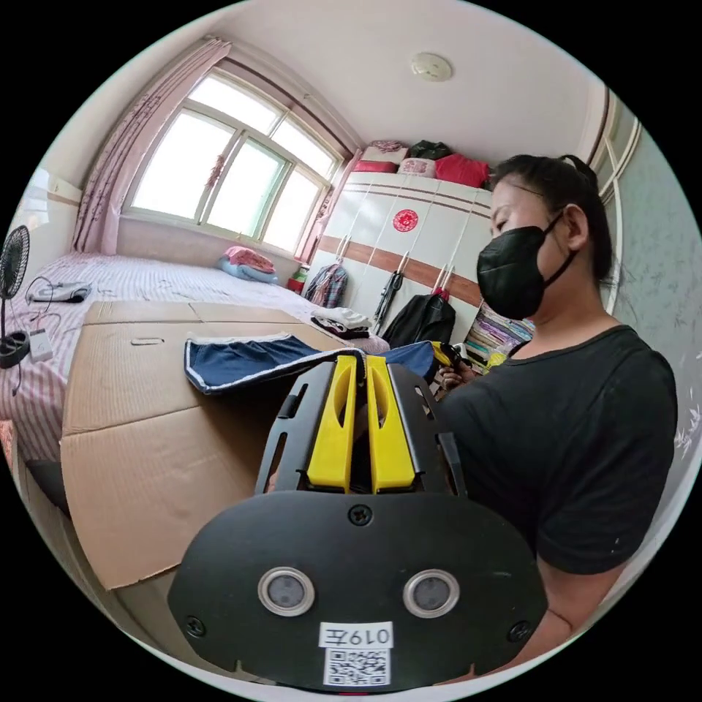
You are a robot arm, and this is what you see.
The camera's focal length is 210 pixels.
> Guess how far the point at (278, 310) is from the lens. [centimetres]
173.8
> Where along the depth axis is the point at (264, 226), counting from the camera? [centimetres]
334.5
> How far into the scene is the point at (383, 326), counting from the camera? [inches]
129.1
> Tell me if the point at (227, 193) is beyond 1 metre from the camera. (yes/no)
yes
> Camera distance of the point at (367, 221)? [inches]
129.7
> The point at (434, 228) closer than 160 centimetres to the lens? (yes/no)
no
